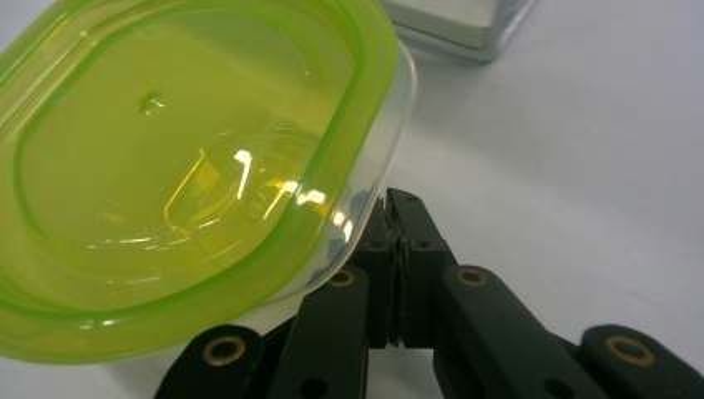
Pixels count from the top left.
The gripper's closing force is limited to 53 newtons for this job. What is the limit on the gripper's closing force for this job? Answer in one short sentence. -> The closing force is limited to 53 newtons.
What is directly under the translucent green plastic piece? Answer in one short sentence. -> A clear plastic container is under the green piece.
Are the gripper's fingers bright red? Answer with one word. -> No
Are the camera and the spot at (427, 40) less than 0.09 meters apart? Reply YES or NO. -> NO.
Please tell me the depth of the lid near (181, 167) as seen from the camera. Measure in meters. -> 0.138
Which is further into the scene, the spot at (479, 123) or the spot at (535, 290)? -> spot at (479, 123)
In this picture, how far from the camera is the spot at (452, 198) in meters? -> 0.123
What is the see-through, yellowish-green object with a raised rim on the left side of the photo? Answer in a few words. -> A plastic lid
